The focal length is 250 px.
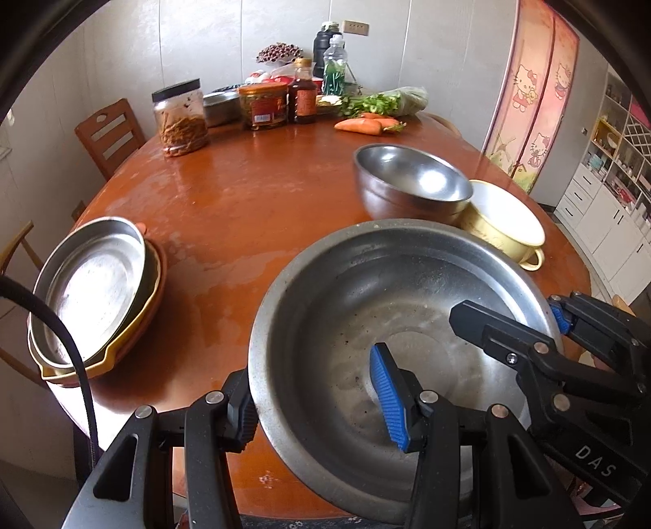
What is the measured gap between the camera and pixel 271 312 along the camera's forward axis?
102 millimetres

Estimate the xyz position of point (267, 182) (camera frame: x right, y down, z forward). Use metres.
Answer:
(-0.070, -0.127, 0.290)

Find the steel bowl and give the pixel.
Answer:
(411,187)

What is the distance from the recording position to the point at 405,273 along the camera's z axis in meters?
0.142

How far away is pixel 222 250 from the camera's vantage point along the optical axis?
0.701 ft

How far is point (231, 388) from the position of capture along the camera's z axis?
82 millimetres

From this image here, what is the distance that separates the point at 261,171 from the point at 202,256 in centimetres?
16.7

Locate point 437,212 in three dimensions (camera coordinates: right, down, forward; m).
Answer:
(0.092, -0.058, 0.182)

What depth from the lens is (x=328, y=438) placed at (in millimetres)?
96

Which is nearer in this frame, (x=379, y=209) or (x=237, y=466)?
(x=237, y=466)

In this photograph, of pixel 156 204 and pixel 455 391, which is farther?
pixel 156 204

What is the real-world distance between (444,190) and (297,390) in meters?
0.234

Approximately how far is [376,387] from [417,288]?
0.067 meters

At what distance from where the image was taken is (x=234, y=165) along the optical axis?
0.322 m

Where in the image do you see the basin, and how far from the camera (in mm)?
(366,318), 141 mm

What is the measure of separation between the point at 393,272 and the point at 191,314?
148 millimetres

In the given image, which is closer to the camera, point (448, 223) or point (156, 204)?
point (448, 223)

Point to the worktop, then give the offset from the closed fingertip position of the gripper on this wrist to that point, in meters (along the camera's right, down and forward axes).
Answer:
[244, 204], offset (-0.087, -0.124, 0.128)

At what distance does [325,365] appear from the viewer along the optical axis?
0.403 feet

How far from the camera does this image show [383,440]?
105 mm
